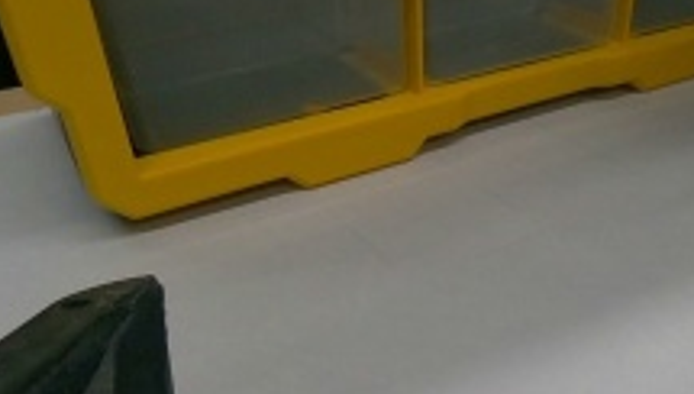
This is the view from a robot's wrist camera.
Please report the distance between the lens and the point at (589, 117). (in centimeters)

Roughly 34.0 cm.

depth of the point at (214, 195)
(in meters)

The depth is 0.278 m.

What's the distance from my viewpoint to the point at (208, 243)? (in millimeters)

The depth is 264 mm.

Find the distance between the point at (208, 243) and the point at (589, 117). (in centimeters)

approx 19.5 cm

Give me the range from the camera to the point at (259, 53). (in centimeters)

Somewhere near 27.2 cm.

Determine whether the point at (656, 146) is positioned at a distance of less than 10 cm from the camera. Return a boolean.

False

